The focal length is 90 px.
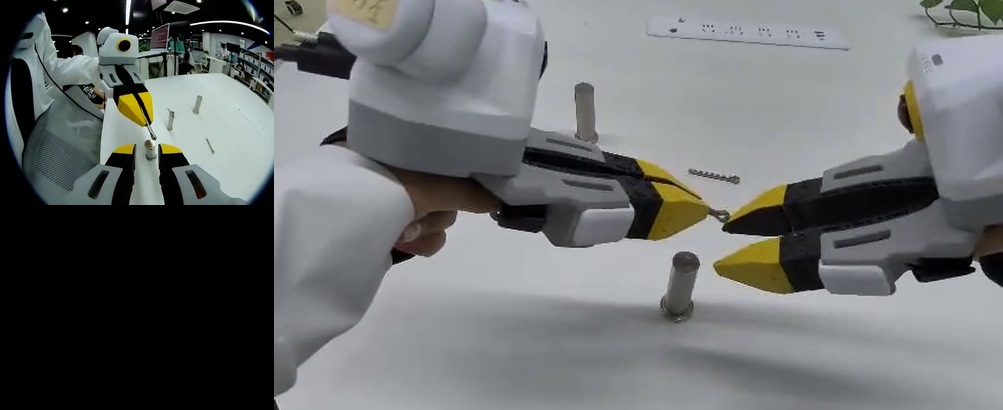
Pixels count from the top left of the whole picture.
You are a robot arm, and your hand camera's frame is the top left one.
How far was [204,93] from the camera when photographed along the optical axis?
15.04 inches

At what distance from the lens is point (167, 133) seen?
23.8cm

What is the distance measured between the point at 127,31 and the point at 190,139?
5.550 metres

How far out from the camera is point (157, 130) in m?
0.252

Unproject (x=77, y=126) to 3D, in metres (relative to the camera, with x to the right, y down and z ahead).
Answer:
(-0.196, 0.066, 0.216)

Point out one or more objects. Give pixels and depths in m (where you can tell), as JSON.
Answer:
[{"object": "upright metal pin", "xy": [150, 149], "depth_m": 0.148}, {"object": "mesh chair", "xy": [64, 141]}]

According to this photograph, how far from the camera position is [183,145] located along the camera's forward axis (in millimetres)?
196

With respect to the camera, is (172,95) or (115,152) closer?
(115,152)

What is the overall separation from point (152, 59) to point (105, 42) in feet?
6.431

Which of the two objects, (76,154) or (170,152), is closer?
(170,152)

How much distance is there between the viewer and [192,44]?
3.712 meters

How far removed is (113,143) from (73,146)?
4.67 inches

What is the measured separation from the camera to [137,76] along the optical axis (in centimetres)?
16.3

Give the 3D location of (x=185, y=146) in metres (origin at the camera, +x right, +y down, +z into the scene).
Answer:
(0.108, 0.106, 0.193)

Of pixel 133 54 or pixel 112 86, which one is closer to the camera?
pixel 112 86

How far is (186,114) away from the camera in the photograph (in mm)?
286

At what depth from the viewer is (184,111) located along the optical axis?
30.1 cm

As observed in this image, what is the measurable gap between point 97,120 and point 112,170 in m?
0.281
